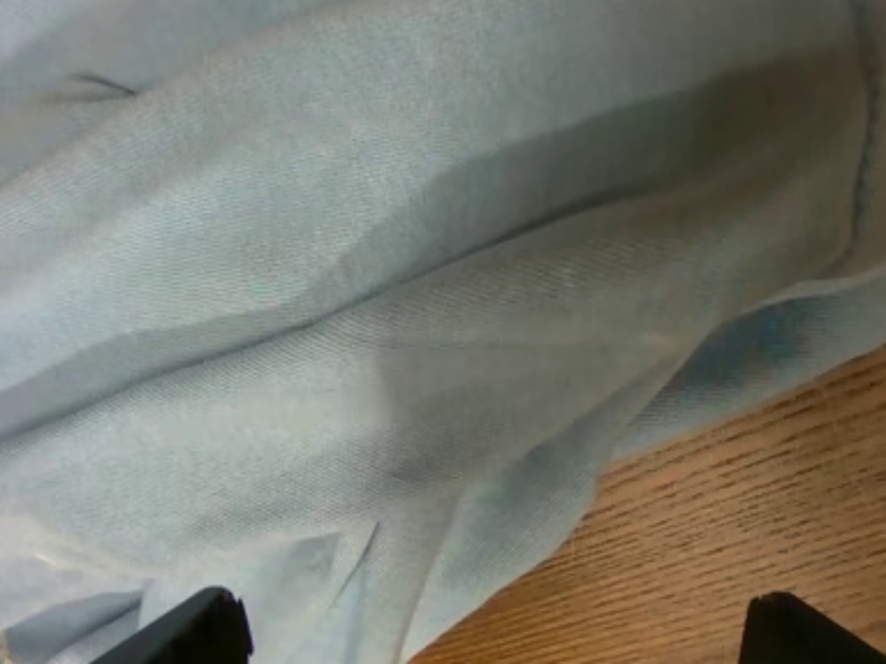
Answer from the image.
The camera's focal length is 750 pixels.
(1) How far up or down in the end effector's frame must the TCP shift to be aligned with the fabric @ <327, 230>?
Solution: Up 0.032 metres.
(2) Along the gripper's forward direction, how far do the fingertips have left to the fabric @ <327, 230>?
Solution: 0.074 metres.
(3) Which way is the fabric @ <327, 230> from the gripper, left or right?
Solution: Left.
